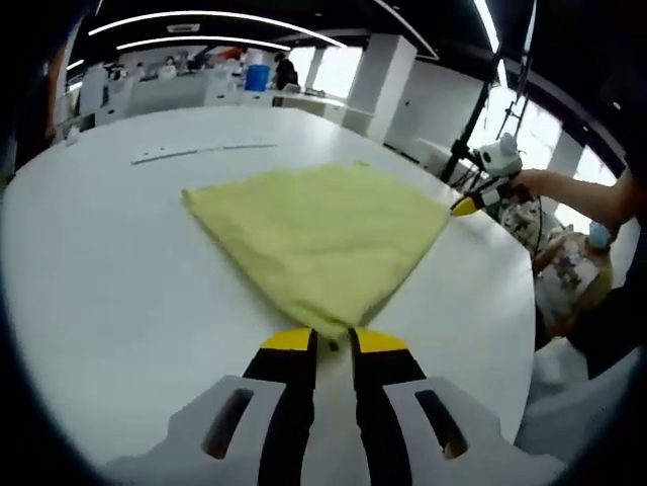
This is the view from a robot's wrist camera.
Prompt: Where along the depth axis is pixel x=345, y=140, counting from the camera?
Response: 603mm

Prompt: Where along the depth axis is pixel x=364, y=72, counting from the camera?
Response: 3431mm

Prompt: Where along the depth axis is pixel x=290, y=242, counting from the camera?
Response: 182mm

